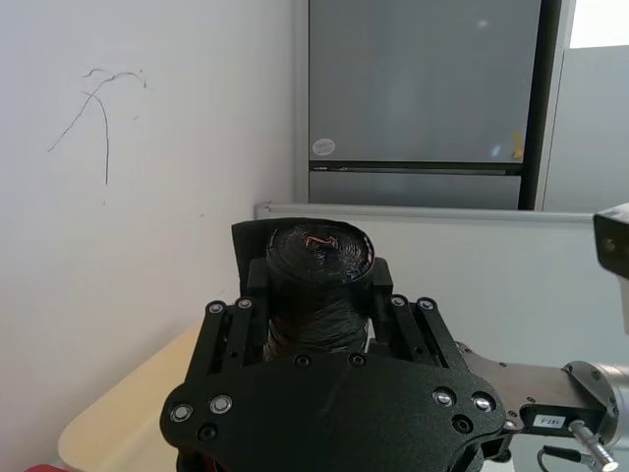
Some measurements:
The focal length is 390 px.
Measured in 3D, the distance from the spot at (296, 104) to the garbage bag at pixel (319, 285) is 105.1 cm.
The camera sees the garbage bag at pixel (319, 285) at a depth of 14.9 cm.
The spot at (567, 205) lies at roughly 106.8 cm from the camera.
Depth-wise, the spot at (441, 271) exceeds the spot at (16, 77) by 47.6 cm.
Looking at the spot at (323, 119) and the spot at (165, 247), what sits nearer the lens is the spot at (165, 247).
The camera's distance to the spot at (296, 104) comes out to 111.6 cm.
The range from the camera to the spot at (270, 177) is 98.2 cm.
